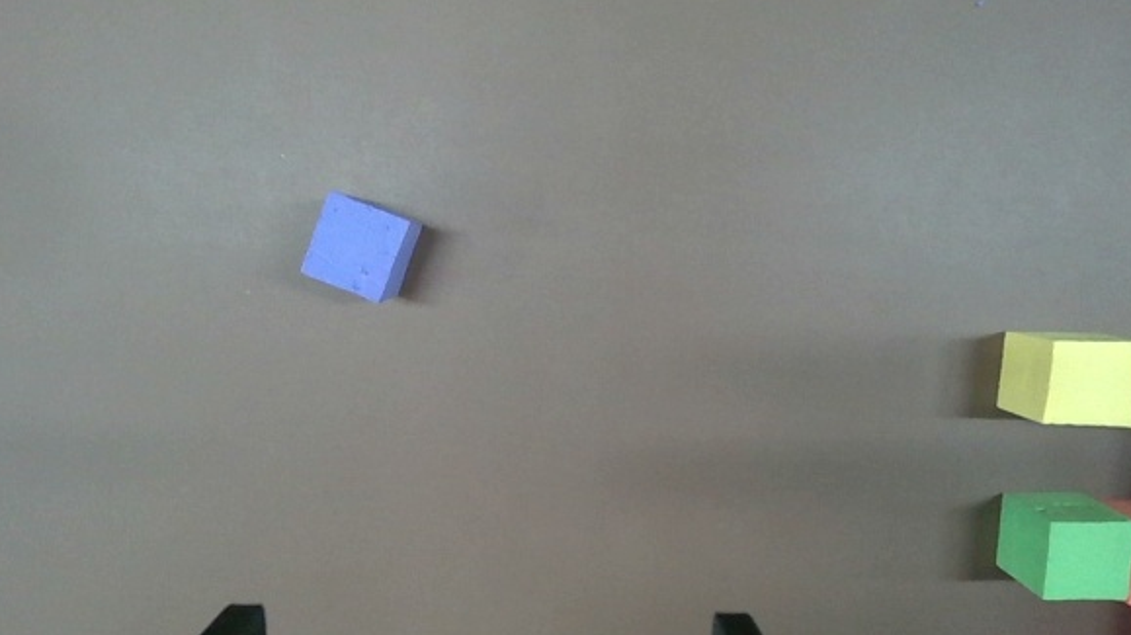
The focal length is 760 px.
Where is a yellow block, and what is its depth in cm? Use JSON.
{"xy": [1059, 378], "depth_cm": 51.3}
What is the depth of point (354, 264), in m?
0.52
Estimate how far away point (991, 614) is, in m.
0.61
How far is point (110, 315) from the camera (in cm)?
59.3
